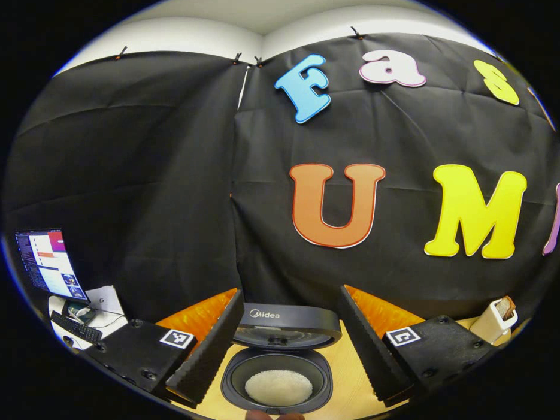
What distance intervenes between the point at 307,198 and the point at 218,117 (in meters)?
0.59

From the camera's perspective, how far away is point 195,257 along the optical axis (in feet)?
2.36

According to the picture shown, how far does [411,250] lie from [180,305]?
0.95 m

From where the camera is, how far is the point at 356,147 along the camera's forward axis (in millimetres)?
525

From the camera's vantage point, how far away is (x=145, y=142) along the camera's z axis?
0.56 meters

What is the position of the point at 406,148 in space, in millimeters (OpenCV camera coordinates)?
(349, -196, 418)

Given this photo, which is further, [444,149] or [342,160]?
[342,160]

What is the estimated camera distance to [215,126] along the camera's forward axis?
2.431 feet

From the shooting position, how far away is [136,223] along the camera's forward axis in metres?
0.60

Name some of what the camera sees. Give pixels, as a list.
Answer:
- rice cooker (278, 359)
- light wooden table (351, 377)

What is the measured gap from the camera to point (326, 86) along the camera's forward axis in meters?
0.55

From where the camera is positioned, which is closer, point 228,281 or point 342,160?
point 342,160

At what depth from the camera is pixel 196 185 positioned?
28.31 inches

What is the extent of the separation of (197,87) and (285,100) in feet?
1.39

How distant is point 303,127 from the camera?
0.65 metres

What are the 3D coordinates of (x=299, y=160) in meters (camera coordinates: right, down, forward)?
(0.069, -0.202, 0.655)

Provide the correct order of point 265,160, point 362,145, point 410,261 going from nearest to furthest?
point 410,261
point 362,145
point 265,160

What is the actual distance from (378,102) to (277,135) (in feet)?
1.39
